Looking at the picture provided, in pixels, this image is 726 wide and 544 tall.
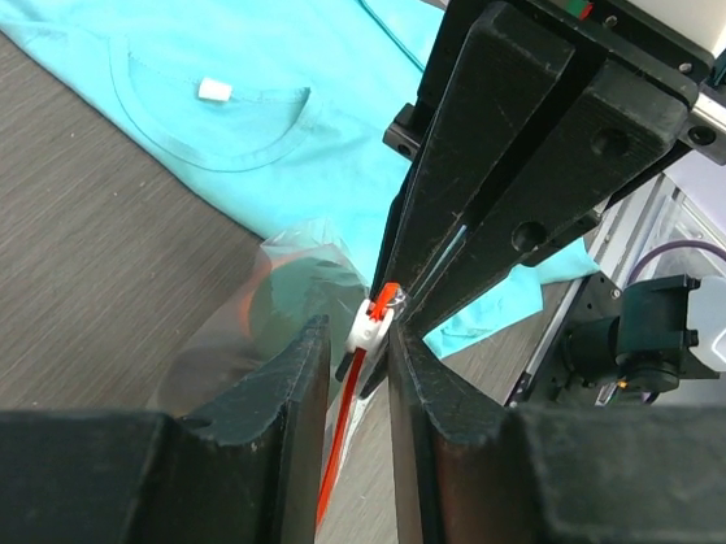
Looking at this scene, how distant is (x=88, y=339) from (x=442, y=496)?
0.375 meters

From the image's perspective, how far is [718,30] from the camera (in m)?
0.108

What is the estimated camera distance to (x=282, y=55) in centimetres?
48.8

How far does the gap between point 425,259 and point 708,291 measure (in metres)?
0.351

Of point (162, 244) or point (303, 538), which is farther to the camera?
point (162, 244)

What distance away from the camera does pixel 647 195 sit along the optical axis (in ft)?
2.144

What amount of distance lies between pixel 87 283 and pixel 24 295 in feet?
0.134

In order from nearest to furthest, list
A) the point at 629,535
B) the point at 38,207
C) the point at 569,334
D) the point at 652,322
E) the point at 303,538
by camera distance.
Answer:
the point at 629,535
the point at 303,538
the point at 38,207
the point at 652,322
the point at 569,334

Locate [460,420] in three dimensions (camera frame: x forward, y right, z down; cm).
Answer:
(7.6, 1.5, 2.2)

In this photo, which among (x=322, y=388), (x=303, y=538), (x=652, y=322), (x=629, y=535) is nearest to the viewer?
(x=629, y=535)

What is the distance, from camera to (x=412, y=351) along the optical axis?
4.45 inches

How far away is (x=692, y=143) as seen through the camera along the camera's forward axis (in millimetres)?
123

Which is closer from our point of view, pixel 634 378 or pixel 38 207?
pixel 38 207

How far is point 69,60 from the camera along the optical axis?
1.320ft

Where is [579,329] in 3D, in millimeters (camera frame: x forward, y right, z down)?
(515, 220, 58)

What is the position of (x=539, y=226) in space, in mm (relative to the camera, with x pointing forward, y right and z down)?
(136, 47, -12)

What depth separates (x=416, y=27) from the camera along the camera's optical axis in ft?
1.845

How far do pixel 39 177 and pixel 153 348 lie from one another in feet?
0.514

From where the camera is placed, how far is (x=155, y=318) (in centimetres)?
38.7

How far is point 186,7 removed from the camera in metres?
0.460

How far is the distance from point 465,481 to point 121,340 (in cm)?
37.7

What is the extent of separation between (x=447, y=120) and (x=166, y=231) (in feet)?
1.093
